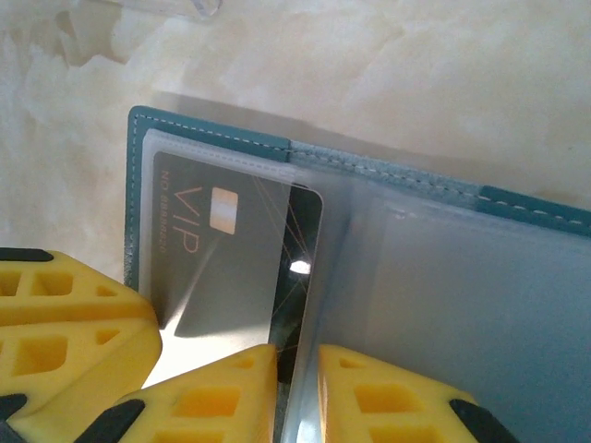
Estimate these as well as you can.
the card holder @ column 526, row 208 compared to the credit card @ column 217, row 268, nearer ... The card holder
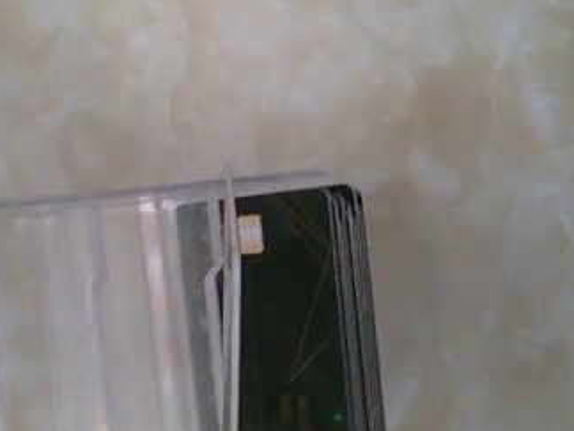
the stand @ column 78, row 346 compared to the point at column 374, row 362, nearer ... The point at column 374, row 362
